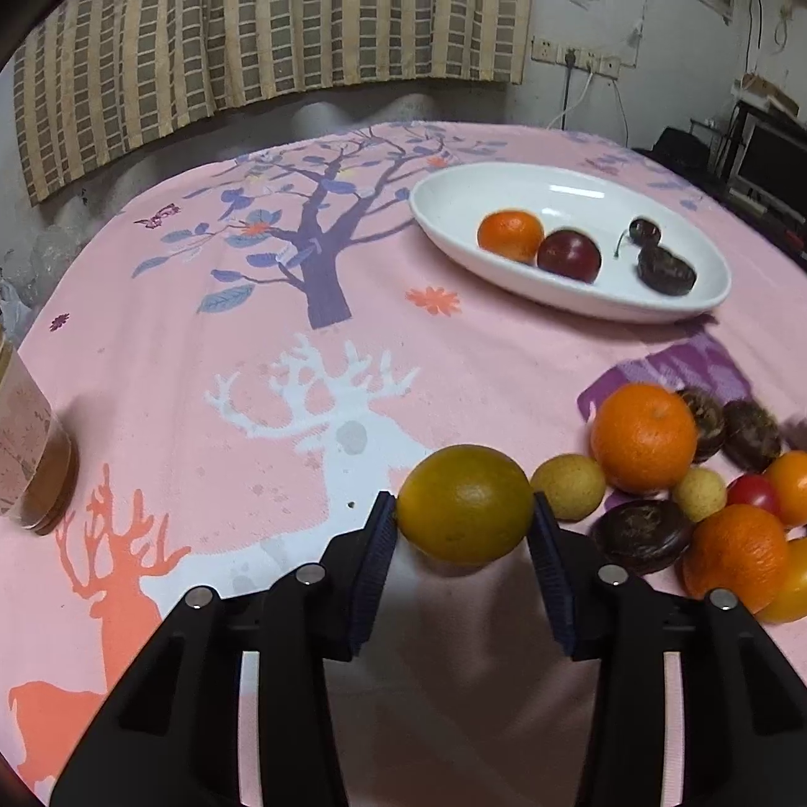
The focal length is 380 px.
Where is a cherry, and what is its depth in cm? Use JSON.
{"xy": [644, 230], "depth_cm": 27.2}
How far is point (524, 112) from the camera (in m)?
0.904
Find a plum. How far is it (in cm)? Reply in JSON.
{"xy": [568, 255], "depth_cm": 19.9}
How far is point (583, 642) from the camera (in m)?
0.062
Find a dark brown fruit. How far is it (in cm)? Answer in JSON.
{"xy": [666, 272], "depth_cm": 22.6}
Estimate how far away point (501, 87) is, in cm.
82.1
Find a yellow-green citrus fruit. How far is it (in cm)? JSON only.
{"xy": [464, 503], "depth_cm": 9.8}
